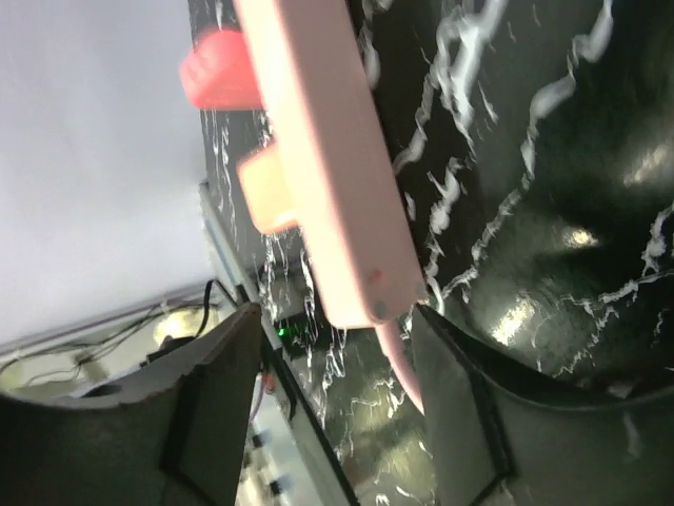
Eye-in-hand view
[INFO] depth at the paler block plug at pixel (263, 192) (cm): 21
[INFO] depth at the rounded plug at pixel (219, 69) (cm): 19
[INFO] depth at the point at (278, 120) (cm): 18
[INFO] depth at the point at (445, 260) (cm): 18
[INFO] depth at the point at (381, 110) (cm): 19
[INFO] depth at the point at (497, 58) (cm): 13
